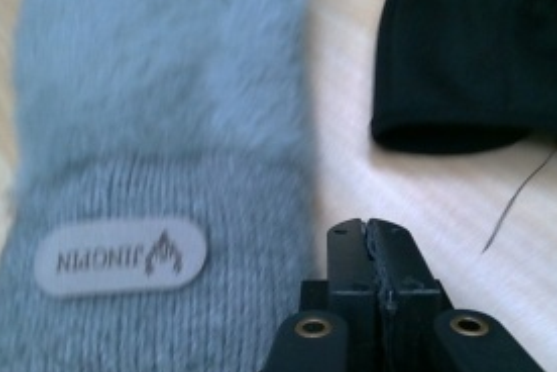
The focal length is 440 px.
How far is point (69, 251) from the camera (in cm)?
12.8
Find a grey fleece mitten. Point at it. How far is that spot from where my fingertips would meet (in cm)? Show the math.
Where the fingertips would meet: pixel (362, 249), depth ≈ 11.2 cm
Grey fleece mitten: pixel (164, 195), depth ≈ 13.5 cm
Ahead = object depth − fingertip depth = 13.5 − 11.2 = 2.3 cm
Right of the fingertips ≈ -5.9 cm
Down from the fingertips ≈ -1.5 cm
Straight-line distance = √(ahead² + right² + down²) = √(2.3² + (-5.9)² + (-1.5)²) = 6.5 cm
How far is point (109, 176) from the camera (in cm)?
13.8
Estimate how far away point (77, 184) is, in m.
0.138
